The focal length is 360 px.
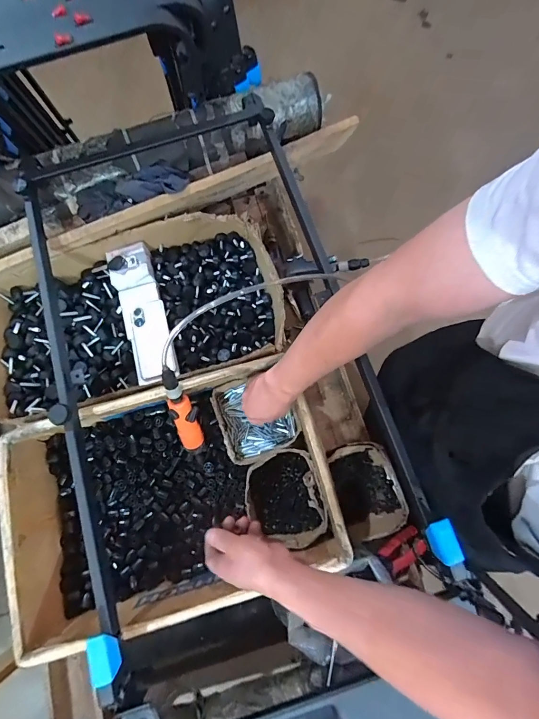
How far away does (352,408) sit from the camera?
0.812m

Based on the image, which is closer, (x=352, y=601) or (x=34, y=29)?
(x=352, y=601)

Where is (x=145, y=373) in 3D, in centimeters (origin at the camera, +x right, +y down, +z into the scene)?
(-25.4, 2.6, 72.8)

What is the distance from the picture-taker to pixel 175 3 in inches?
22.08

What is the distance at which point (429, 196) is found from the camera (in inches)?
45.77

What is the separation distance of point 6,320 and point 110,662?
2.164ft

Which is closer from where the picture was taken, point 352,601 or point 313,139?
point 352,601

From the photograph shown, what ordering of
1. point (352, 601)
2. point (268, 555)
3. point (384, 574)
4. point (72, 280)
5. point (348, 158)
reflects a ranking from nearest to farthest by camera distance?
point (352, 601) < point (268, 555) < point (384, 574) < point (72, 280) < point (348, 158)

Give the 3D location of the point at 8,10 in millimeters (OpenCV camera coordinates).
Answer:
(-438, -586, 562)

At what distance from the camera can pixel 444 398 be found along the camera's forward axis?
1.785ft

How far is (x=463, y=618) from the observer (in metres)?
0.404

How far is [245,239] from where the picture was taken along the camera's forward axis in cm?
81.4

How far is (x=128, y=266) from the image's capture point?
2.410 feet

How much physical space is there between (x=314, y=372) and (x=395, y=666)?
333mm

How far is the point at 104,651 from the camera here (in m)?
0.480

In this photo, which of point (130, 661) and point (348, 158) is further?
point (348, 158)

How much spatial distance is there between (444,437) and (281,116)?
0.727 metres

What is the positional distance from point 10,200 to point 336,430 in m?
0.846

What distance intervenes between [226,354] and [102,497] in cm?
37.8

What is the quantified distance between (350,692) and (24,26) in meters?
1.090

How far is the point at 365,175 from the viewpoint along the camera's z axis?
1182 mm

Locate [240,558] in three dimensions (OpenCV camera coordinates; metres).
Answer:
(-0.042, 0.276, 0.516)

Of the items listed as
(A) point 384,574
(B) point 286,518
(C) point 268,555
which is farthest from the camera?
(B) point 286,518
